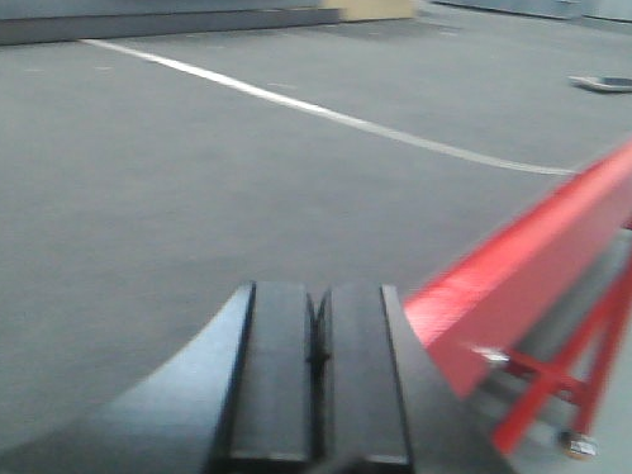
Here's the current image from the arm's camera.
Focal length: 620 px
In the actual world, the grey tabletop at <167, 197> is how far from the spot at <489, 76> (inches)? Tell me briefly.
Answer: Best guess: 31 in.
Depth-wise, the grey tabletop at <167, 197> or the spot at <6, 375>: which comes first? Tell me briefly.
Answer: Going with the spot at <6, 375>.
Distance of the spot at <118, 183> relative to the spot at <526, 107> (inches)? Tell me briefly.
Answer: About 25 in.
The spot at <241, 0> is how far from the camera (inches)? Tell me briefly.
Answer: Looks like 54 in.
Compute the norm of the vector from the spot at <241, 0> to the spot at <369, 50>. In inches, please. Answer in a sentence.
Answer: It's about 13 in.
